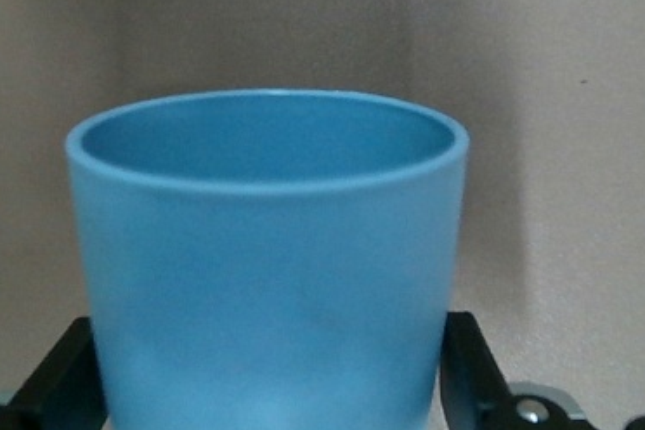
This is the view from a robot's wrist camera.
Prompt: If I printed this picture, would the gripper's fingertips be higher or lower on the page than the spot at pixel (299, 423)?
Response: Higher.

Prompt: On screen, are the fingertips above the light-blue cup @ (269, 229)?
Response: No.

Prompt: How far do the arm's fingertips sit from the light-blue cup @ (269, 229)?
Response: 7.0 centimetres.

